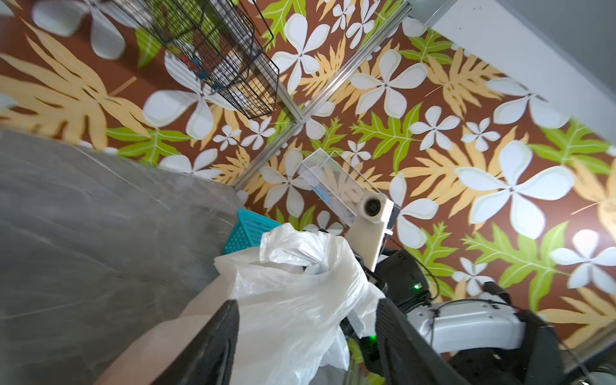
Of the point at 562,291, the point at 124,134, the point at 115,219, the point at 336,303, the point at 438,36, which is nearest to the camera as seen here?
the point at 336,303

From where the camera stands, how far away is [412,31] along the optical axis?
2.657 ft

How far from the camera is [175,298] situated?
0.370 m

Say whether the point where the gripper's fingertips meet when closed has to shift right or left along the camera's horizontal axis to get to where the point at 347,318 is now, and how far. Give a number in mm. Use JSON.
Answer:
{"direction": "right", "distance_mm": 37}

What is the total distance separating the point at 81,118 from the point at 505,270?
108.5 centimetres

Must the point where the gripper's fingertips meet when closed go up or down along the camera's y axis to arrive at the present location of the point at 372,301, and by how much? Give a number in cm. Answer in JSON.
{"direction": "down", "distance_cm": 3.9}

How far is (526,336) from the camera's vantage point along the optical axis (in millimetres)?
305

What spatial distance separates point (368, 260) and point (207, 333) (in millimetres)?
209

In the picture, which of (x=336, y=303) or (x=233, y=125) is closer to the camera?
(x=336, y=303)

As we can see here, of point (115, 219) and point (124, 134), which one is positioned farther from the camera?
point (124, 134)

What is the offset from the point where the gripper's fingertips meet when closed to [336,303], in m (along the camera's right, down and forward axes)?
(0.023, 0.032, 0.072)

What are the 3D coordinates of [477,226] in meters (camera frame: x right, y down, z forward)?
(0.515, 0.102, 0.648)

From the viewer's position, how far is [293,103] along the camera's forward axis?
0.755m

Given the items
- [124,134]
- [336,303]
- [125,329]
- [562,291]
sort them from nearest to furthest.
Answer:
[336,303], [125,329], [124,134], [562,291]

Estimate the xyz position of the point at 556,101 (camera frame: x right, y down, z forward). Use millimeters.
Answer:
(869, -289, 749)

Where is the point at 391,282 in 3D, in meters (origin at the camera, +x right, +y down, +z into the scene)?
(0.112, 0.113, 0.284)

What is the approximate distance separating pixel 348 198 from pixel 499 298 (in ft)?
1.603

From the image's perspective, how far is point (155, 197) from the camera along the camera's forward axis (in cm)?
49.8

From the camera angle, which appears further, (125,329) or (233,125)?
(233,125)

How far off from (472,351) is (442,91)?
0.710 meters

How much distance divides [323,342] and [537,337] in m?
0.339

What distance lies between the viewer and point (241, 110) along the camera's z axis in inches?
18.89

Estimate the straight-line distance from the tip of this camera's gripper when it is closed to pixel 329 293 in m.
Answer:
0.085

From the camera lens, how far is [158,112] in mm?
513

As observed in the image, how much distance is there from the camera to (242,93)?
62.5 centimetres

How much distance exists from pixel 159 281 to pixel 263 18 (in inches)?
21.02

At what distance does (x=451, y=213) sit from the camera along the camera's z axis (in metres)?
0.676
